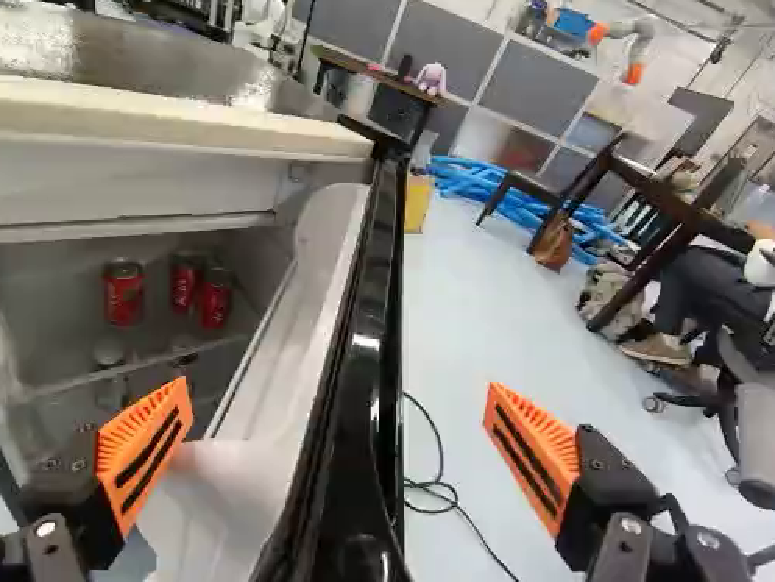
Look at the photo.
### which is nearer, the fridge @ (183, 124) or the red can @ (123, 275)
The nearer one is the fridge.

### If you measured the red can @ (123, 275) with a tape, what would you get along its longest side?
Looks like 0.108 m.

